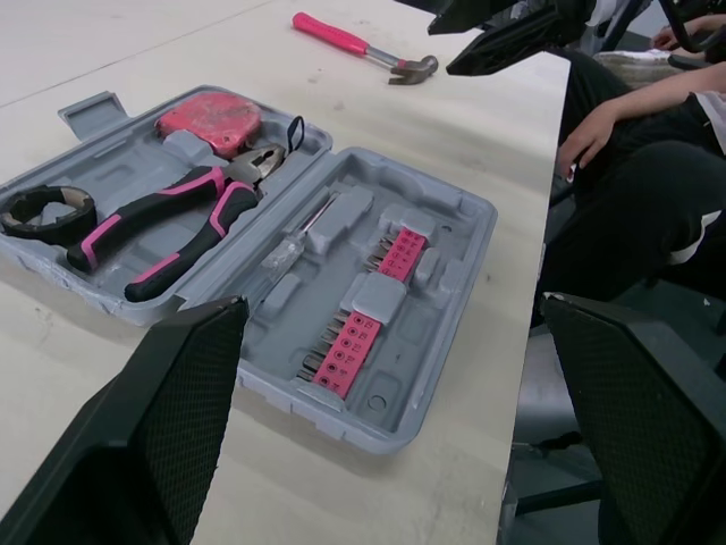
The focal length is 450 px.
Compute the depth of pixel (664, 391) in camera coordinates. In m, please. Maybe 0.063 meters.
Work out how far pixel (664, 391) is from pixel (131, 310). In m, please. That's roughly 0.202 meters.
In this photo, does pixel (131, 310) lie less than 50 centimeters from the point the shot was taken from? Yes.
